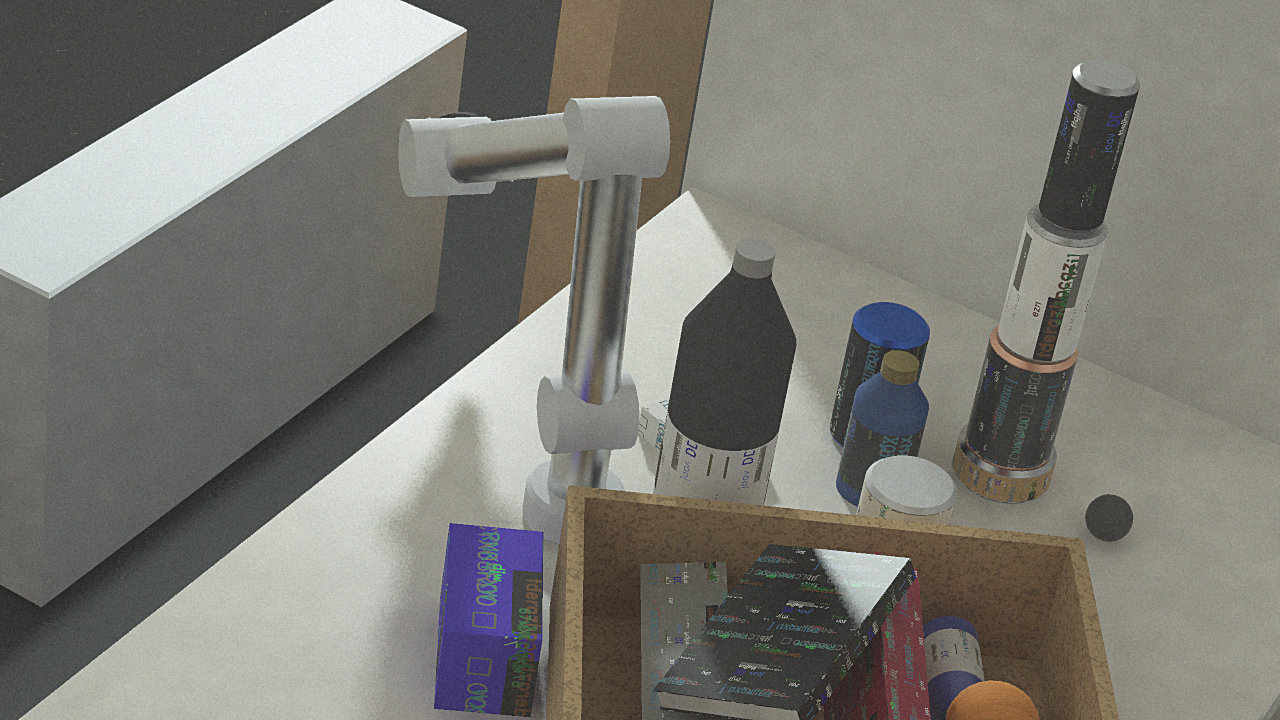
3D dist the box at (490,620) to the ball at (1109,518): 1.9 feet
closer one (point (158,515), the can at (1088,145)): the can at (1088,145)
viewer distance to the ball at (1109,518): 8.1 feet
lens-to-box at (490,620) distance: 7.2 feet
